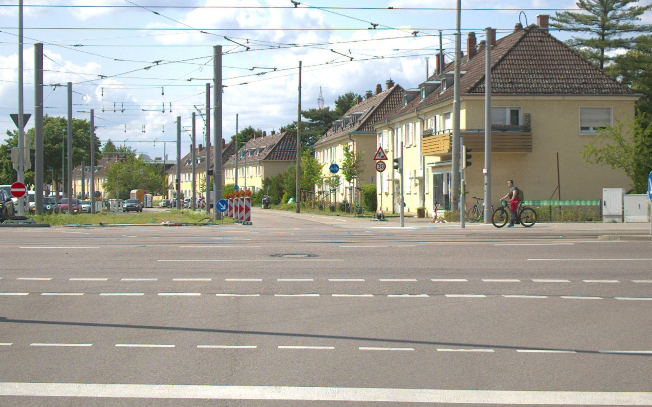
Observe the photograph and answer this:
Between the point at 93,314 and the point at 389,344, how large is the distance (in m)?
3.57

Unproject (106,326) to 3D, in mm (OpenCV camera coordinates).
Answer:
(-2170, 1206, 12339)

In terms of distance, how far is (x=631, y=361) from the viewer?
35.2 feet

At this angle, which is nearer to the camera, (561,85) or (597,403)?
(597,403)

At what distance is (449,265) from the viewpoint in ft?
63.2

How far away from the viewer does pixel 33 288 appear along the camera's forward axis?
15.7 m

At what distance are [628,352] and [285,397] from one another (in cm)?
404

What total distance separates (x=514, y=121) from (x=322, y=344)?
52.9 metres

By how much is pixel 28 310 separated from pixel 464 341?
4947 mm

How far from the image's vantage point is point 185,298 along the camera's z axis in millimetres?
14926

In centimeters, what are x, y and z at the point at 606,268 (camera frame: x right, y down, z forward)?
(427, 99, 1903)

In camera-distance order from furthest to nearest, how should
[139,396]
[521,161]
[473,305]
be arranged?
[521,161]
[473,305]
[139,396]

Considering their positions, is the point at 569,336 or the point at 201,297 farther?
the point at 201,297

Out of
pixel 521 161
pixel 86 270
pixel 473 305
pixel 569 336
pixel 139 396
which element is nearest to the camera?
pixel 139 396

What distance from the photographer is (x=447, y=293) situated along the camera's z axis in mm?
15686

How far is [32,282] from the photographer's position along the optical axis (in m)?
16.4

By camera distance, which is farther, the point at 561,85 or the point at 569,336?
the point at 561,85

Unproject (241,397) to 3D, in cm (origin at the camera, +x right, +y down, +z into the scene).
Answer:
(-58, 133, 859)

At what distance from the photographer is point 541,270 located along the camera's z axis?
18633 mm

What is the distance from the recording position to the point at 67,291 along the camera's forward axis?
606 inches

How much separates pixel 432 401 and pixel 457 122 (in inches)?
2368

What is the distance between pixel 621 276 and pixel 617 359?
7.49m

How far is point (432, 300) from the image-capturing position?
1512 cm
